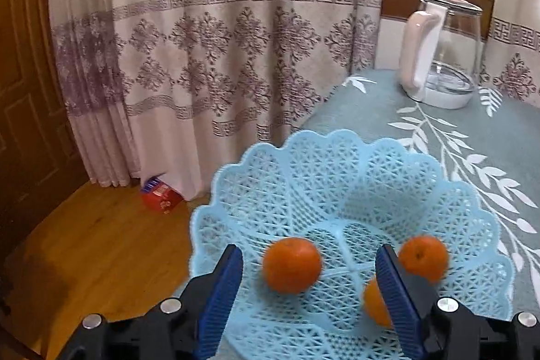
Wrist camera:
- I need the width of the orange @ column 292, row 261. Measure in inches. Answer in a sentence.
- Edge to edge, the orange @ column 292, row 261 spans 1.5 inches.
- checking depth order, the blue lattice basket or the orange @ column 292, row 261 nearer the camera? Answer in a sentence.
- Looking at the blue lattice basket and the orange @ column 292, row 261, the camera sits closer to the orange.
